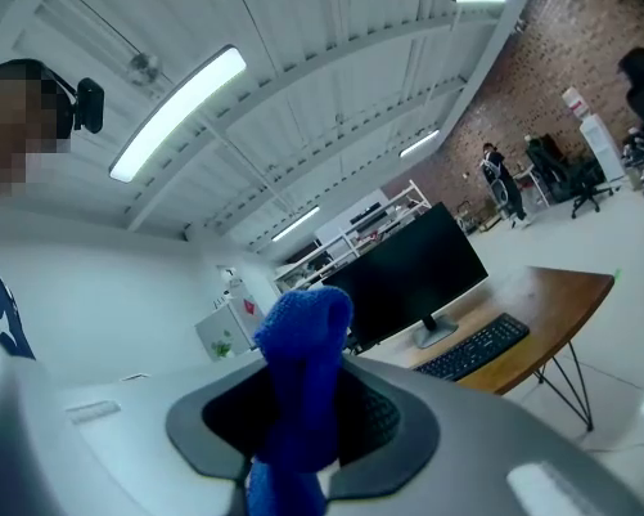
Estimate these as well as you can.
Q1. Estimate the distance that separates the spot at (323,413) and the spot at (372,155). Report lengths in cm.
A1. Close to 466.5 cm.

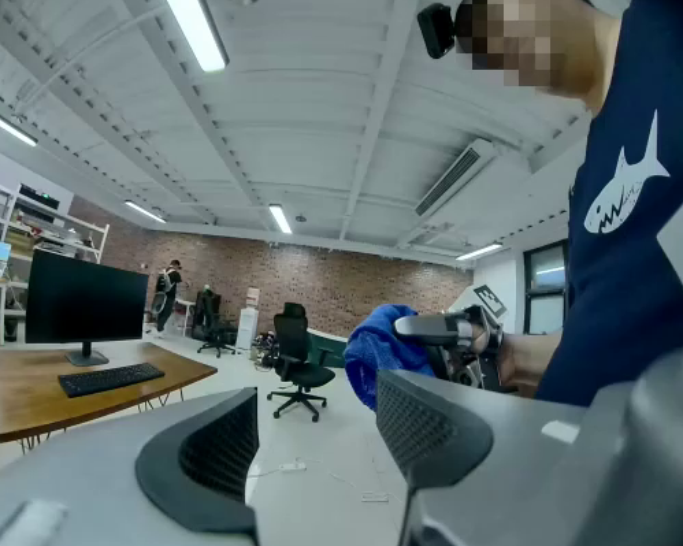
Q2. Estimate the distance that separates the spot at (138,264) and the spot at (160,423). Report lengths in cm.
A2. Close to 666.7 cm.

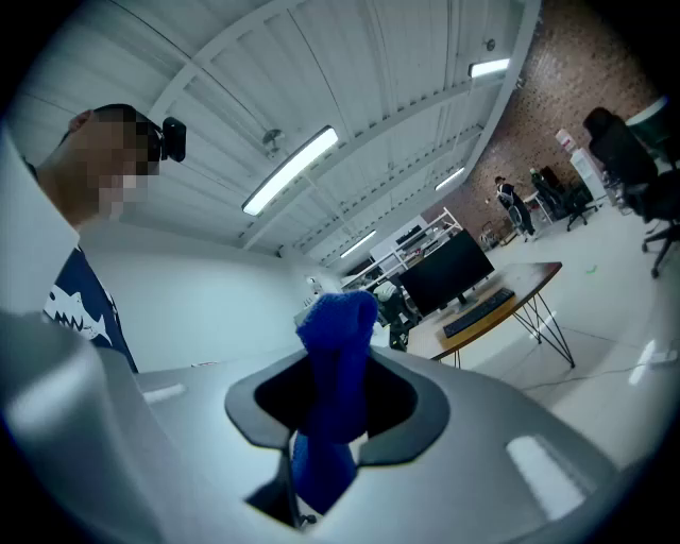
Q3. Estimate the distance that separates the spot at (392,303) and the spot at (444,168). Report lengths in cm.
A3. Close to 429.4 cm.

